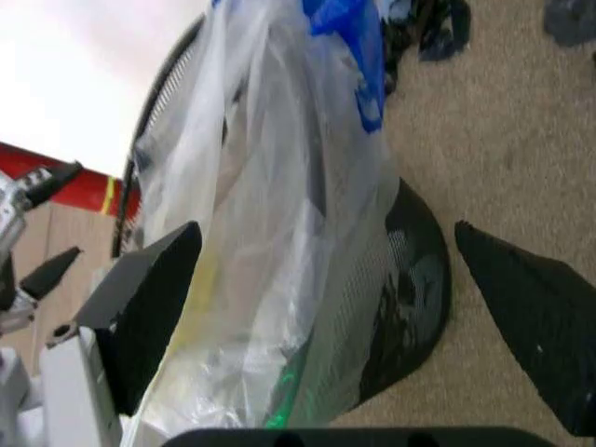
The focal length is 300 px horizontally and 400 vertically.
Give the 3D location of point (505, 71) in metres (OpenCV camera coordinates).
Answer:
(0.219, -0.122, 0.311)

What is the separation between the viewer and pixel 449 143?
13.34 inches

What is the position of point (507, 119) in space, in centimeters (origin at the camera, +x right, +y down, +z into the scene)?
(21.6, -8.2, 30.4)

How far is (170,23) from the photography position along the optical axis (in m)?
0.484

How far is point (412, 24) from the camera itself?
0.384 m

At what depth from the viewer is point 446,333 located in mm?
309

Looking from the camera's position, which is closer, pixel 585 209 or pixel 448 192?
pixel 585 209

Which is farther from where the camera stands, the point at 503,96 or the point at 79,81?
the point at 79,81

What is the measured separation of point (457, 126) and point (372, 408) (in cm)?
26.0

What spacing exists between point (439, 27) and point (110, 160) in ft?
2.452

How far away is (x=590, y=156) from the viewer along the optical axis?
10.09 inches

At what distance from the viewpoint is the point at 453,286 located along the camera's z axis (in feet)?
1.025

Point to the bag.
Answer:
[280, 232]

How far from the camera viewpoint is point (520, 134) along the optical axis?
29.4cm

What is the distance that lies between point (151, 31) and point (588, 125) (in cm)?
57.0

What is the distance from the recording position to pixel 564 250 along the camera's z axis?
25.7 centimetres

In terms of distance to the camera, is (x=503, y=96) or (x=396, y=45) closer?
(x=503, y=96)

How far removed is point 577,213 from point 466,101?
135 mm
